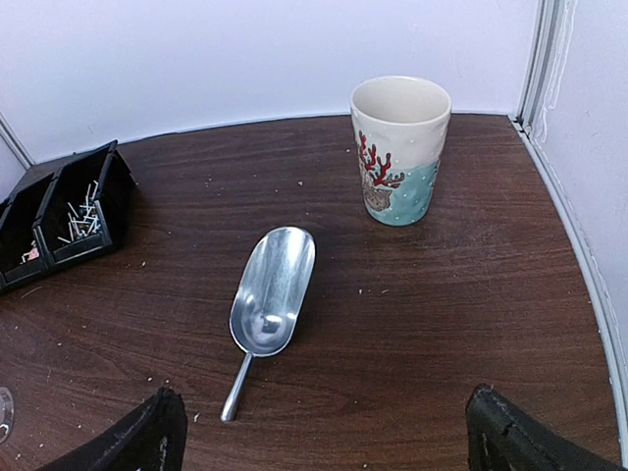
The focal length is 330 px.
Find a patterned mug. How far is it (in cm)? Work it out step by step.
Location: (399, 113)
Edge pixels: (358, 151), (441, 151)
Size in pixels = 441 − 358 = 83 px
True size ≈ 7.6 cm
Depth = focal length × true size / size in pixels = 330 × 7.6 / 83 = 30.2 cm
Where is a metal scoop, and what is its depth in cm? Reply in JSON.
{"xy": [278, 272], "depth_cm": 28.8}
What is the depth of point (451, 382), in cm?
24.8
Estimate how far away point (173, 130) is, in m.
0.595
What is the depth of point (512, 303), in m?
0.281
